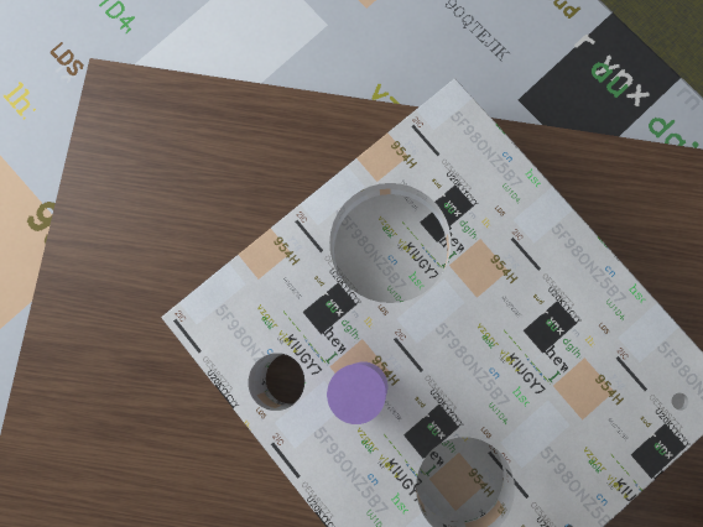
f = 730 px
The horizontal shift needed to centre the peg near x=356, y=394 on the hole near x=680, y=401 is 13 cm.
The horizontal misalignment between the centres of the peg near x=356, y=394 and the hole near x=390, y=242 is 6 cm.
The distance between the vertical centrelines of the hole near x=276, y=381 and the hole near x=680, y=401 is 16 cm.
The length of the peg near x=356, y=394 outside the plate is 5 cm.
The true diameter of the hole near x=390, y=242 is 5 cm.
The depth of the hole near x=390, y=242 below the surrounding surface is 2 cm.
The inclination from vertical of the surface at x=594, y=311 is 90 deg.
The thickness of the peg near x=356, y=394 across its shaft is 2 cm.
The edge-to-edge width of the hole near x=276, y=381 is 2 cm.
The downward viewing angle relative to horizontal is 82 deg.
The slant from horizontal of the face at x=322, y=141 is 0 deg.
